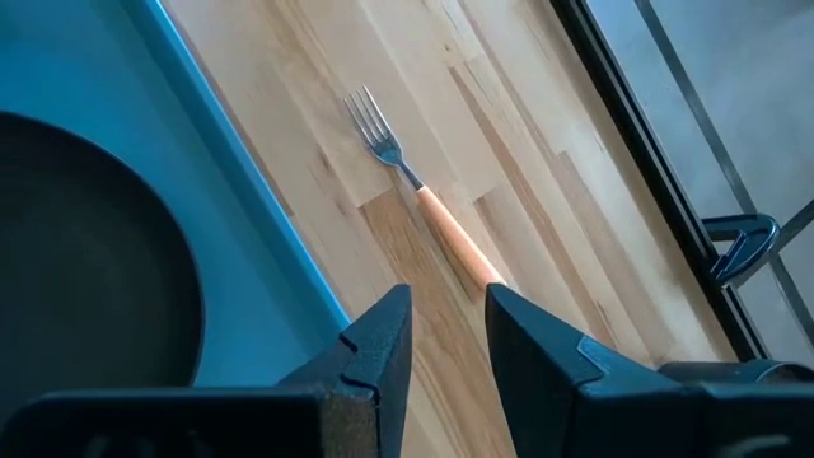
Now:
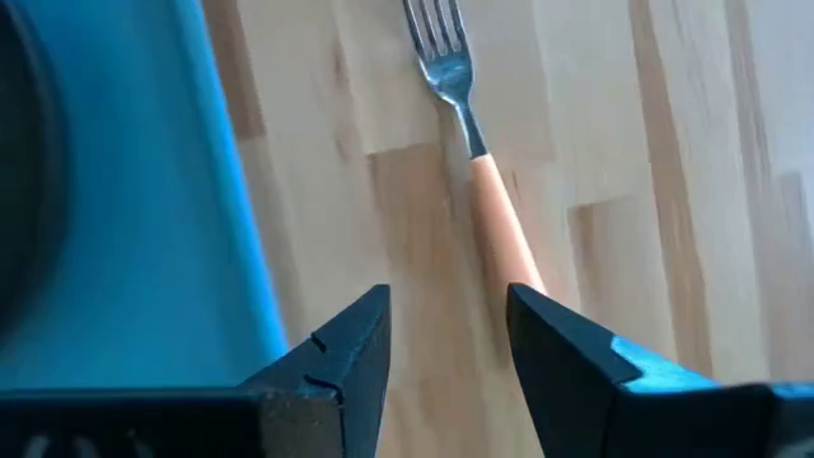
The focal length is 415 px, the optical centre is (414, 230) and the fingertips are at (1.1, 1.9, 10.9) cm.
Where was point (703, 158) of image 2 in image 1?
[523, 156]
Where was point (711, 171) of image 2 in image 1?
[529, 161]
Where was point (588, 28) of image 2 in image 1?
[447, 108]
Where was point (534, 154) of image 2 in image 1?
[446, 179]
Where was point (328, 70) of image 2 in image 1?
[319, 165]
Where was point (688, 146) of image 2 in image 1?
[514, 152]
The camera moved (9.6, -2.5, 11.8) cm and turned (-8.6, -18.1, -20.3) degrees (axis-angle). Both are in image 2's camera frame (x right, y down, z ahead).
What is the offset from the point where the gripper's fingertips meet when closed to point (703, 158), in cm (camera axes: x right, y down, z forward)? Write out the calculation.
Match in image 1: (523, 156)
Lens distortion: small, but the point shifts too little to triangulate reliably
Depth by eye: about 20.0 cm
Right of the camera: about 14.2 cm
Down from the camera: about -3.5 cm
Offset = (right, down, depth) - fingertips = (14.2, -3.5, 20.0) - (1.1, 1.9, 10.9) = (13.1, -5.4, 9.1) cm
Between the fingers? no
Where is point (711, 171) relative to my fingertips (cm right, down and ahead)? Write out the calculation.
Match in image 1: (529, 161)
Lens distortion: small, but the point shifts too little to triangulate reliably
Depth by eye: about 20.1 cm
Right of the camera: about 14.6 cm
Down from the camera: about -2.9 cm
Offset = (right, down, depth) - fingertips = (14.6, -2.9, 20.1) - (1.1, 1.9, 10.9) = (13.5, -4.8, 9.2) cm
Between the fingers? no
